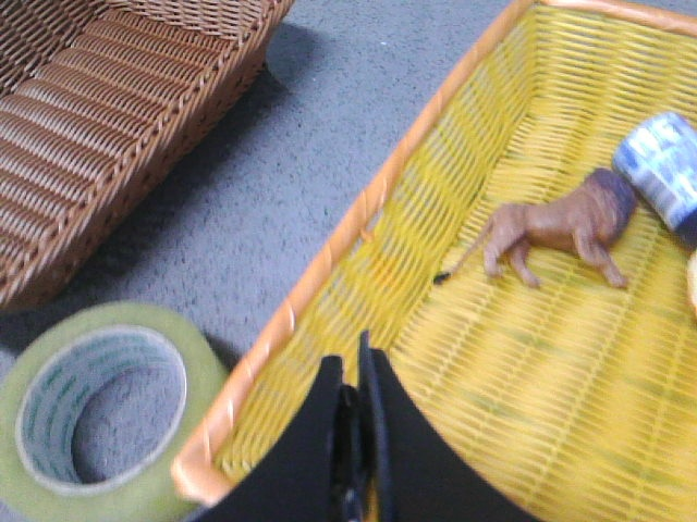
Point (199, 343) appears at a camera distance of 27.4 centimetres.
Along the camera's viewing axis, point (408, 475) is 7.0 centimetres out.
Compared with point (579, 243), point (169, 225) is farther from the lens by 6.5 centimetres.
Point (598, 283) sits 32.2 centimetres from the camera.
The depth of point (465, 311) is 31.6 centimetres.
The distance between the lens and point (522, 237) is 32.0 centimetres.
